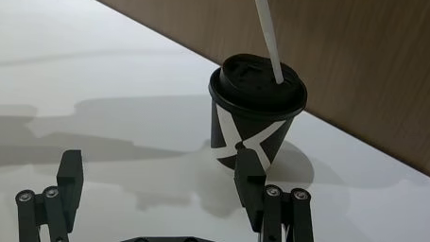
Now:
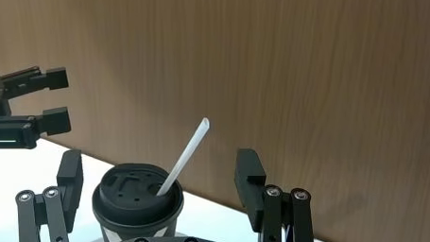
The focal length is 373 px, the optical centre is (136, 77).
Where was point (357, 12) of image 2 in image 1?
out of view
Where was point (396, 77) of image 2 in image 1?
out of view
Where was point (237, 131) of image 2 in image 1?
[379, 50]
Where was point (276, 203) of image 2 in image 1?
on the gripper
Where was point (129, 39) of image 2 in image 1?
out of view
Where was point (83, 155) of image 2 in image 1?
[192, 52]
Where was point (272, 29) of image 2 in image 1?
out of view
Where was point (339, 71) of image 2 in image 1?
out of view
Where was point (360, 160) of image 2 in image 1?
out of view
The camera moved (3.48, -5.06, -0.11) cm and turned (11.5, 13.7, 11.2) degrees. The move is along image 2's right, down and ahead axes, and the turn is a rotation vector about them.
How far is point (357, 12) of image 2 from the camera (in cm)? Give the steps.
Same point in image 1: out of view, so can't triangulate
Estimated depth ≈ 33.2 cm
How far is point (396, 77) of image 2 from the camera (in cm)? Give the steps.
Same point in image 1: out of view, so can't triangulate
Estimated depth ≈ 33.3 cm
